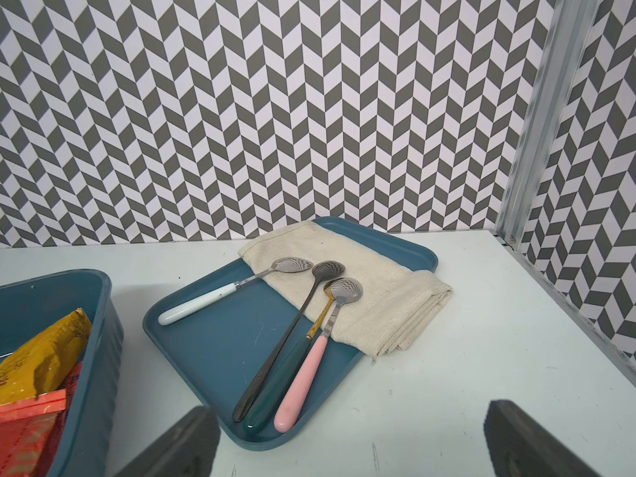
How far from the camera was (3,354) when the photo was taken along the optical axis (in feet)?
0.945

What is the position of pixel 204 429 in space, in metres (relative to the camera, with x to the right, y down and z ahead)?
(-0.038, 0.060, 0.093)

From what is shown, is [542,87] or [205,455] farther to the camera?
[542,87]

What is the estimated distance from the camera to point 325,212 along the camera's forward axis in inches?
19.48

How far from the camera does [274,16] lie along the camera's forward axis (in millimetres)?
374

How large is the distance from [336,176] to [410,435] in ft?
1.139

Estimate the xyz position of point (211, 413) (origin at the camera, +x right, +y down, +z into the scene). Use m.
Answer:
(-0.038, 0.058, 0.098)

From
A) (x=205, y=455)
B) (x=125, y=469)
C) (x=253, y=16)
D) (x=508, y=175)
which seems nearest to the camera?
(x=125, y=469)

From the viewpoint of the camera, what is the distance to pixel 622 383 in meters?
0.248

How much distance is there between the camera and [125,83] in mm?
406

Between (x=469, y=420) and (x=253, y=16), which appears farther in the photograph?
(x=253, y=16)

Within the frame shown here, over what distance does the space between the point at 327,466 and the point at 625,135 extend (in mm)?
443

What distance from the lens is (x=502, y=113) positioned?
426mm

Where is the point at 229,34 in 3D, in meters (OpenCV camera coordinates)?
(-0.118, -0.254, 0.382)

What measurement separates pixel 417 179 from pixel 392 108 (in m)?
0.114

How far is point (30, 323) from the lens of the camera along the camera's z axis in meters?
0.290

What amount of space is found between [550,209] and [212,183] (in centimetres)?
53.2

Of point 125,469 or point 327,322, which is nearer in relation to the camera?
point 125,469

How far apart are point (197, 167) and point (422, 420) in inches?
17.30

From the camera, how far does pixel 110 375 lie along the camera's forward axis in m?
0.234

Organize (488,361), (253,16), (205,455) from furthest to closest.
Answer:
(253,16), (488,361), (205,455)

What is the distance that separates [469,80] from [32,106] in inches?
25.01

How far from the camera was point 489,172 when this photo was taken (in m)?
0.465
